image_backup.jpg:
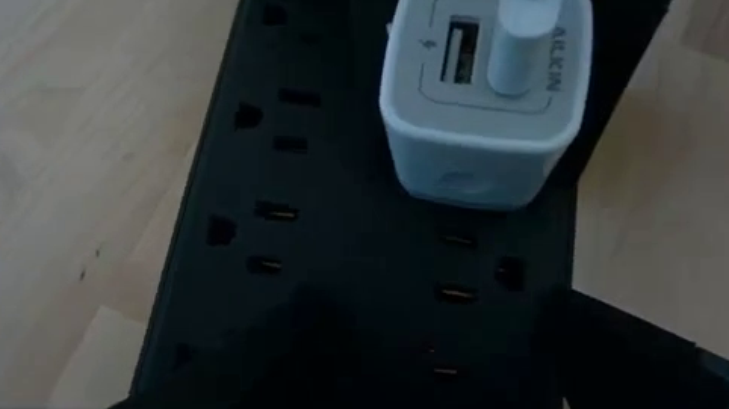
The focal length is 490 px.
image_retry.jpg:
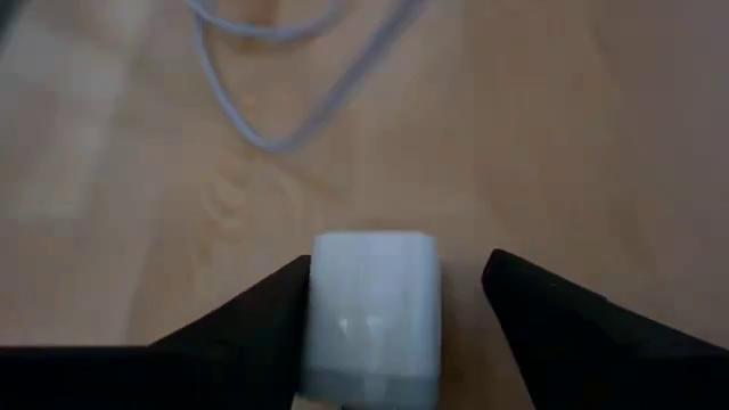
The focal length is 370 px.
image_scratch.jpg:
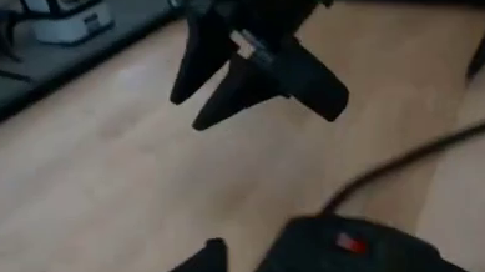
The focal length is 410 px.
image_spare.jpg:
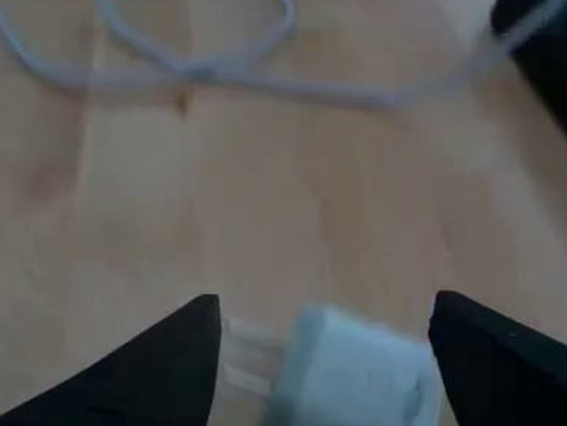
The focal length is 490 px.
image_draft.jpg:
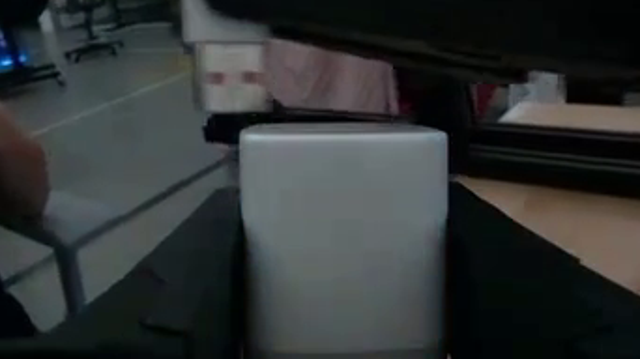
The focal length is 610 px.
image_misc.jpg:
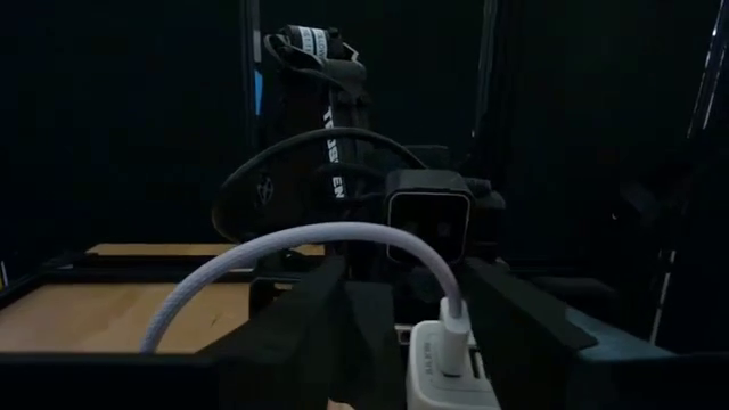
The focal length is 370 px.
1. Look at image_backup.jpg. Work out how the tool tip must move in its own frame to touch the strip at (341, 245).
Measured from the fingertips in the gripper frame, the strip at (341, 245) lies 0.02 metres left, 0.01 metres up and 0.00 metres forward.
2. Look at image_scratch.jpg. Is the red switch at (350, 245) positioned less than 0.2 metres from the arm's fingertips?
Yep.
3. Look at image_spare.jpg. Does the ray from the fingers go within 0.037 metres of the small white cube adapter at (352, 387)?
Yep.
